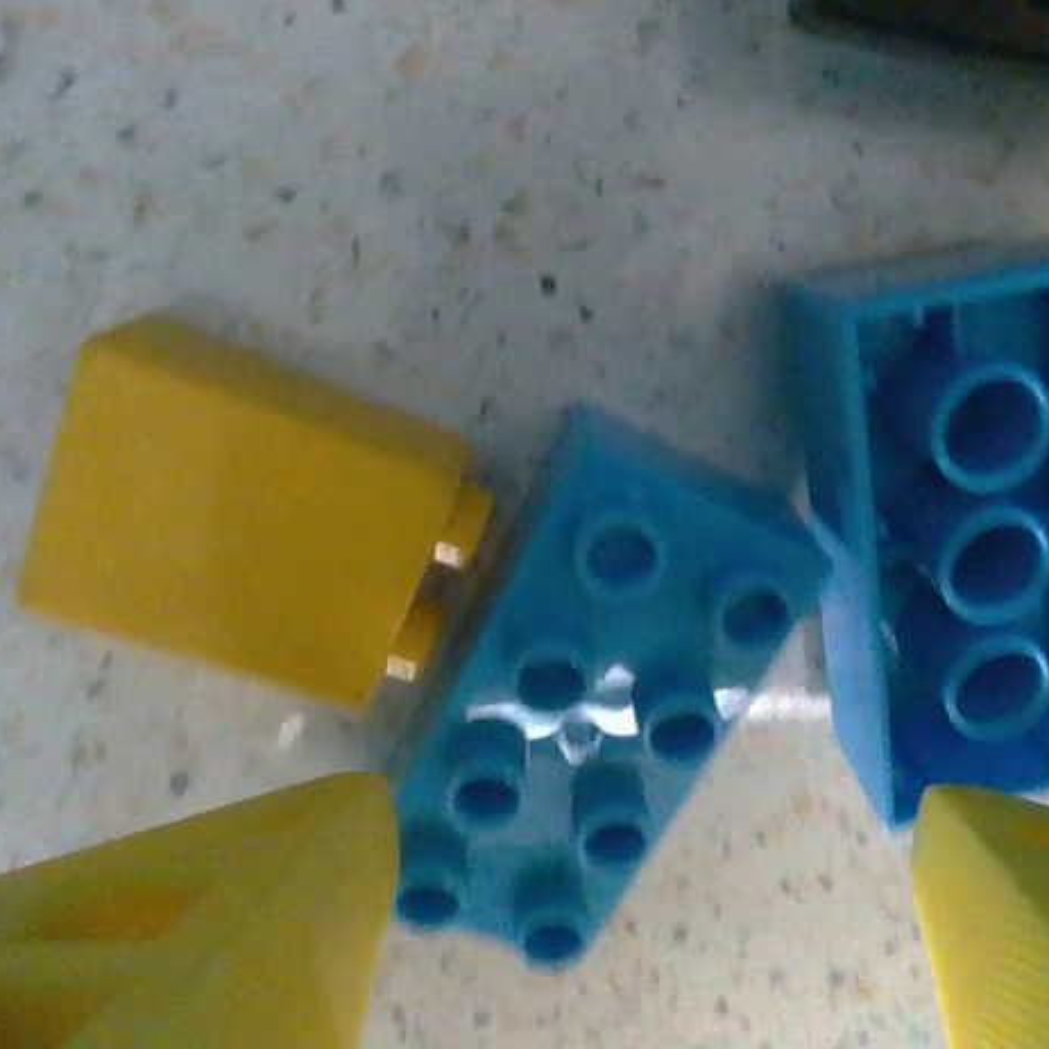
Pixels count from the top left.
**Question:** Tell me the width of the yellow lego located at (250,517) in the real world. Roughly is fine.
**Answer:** About 0.04 m

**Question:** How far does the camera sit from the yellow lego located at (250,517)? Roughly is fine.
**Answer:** About 0.09 m

